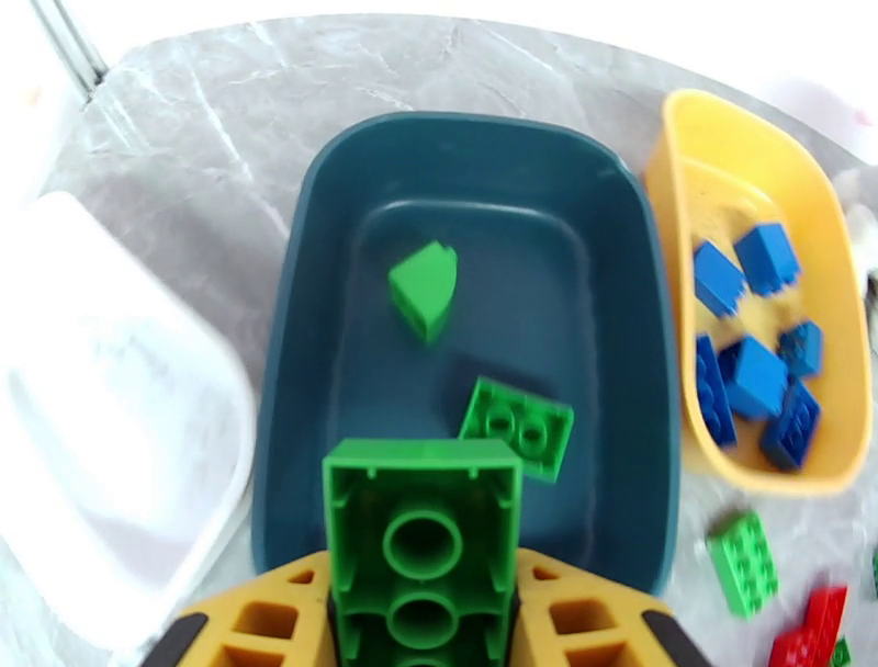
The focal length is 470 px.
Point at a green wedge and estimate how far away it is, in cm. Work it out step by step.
Pixel: (425, 287)
Opposite edges: (409, 254), (447, 311)
Size in the image = sqrt((447 - 409)^2 + (311 - 254)^2) = 69 px
Actual size: about 3.3 cm
Depth = focal length * actual size / size in the image = 470 * 3.3 / 69 = 22.5 cm
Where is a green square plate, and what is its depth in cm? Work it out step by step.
Pixel: (516, 427)
Opposite edges: (466, 414), (565, 447)
Size in the image = sqrt((565 - 466)^2 + (447 - 414)^2) = 104 px
Actual size: about 4.8 cm
Depth = focal length * actual size / size in the image = 470 * 4.8 / 104 = 21.7 cm
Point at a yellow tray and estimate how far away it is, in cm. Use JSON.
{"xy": [672, 165], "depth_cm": 20.1}
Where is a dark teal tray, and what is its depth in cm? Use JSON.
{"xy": [461, 137], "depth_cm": 21.4}
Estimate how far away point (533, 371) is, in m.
0.233
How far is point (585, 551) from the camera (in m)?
0.205
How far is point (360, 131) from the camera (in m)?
0.201
